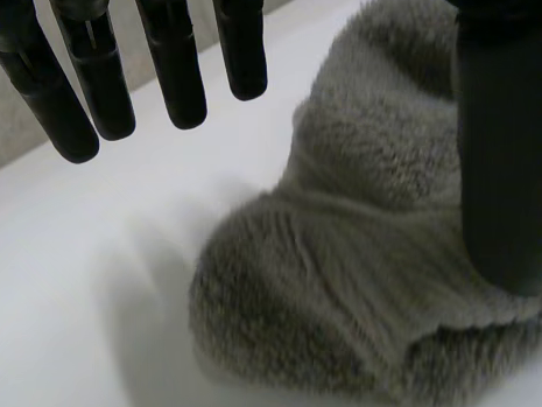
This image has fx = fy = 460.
Is the spot at column 238, row 110 less than 30 in from the camera?
Answer:
yes
Estimate the distance between the camera and the spot at column 316, row 58. Report lengths in inches.
Answer:
About 17.8 in.
How far away does the spot at column 310, row 25 sit from the point where this was shot? Report lengths in inches.
Answer:
20.8 in from the camera.
What distance is the spot at column 19, row 213 from the camera at? Report lengths in inches.
Answer:
It's roughly 16.0 in from the lens.
What distance separates the spot at column 294, row 20 from the camera? Report lengths in inches.
Answer:
Maybe 22.1 in.
Depth to the spot at column 77, row 279, please. Report lengths in inches.
Answer:
Roughly 11.9 in.
Could you tell me how far apart the spot at column 77, row 279 and the spot at column 316, row 58 really are? Report lengths in inches.
Answer:
The distance is about 11.8 in.
